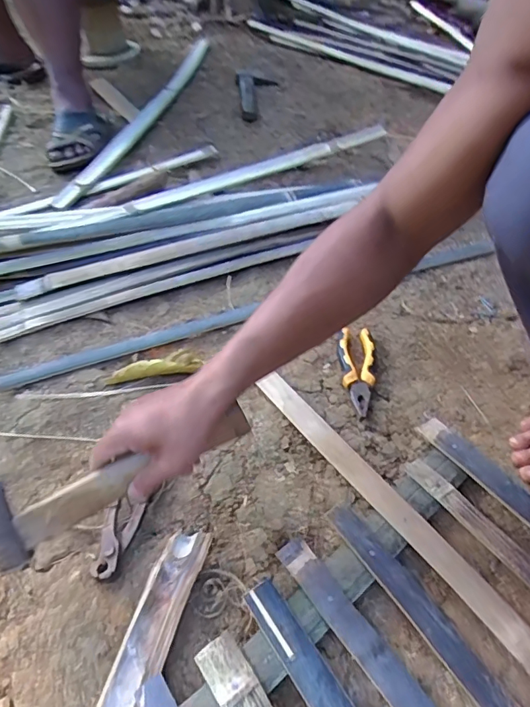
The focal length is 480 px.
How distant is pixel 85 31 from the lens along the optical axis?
1.332 meters

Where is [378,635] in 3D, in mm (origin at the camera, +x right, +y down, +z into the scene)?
(100, 248, 419)

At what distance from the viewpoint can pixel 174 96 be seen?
1242 millimetres

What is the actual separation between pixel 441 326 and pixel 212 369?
41.4 cm

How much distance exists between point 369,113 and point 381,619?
106.0 centimetres

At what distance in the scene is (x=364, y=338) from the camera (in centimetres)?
66.2

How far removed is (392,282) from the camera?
17.69 inches

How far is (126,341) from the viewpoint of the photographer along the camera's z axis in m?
0.686

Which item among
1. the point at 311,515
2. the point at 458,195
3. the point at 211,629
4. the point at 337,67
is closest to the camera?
the point at 458,195

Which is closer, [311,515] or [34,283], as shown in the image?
[311,515]

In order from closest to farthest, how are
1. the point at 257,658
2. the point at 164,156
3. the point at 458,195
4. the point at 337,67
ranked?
the point at 458,195
the point at 257,658
the point at 164,156
the point at 337,67

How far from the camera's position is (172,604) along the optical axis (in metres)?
0.453

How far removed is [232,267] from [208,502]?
1.305ft

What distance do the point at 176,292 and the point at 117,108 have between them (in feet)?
2.657

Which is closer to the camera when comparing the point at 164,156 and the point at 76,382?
the point at 76,382

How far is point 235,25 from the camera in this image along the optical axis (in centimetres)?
161.1

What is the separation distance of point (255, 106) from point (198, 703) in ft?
3.846

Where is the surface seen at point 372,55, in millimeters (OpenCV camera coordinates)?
(312, -864, 1383)

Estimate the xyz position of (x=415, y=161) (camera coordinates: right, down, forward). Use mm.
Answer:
(113, -144, 357)

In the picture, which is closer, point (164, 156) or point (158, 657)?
point (158, 657)

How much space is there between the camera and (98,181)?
975 mm

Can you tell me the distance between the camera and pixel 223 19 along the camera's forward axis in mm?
1611

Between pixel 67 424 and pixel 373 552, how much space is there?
0.399 m
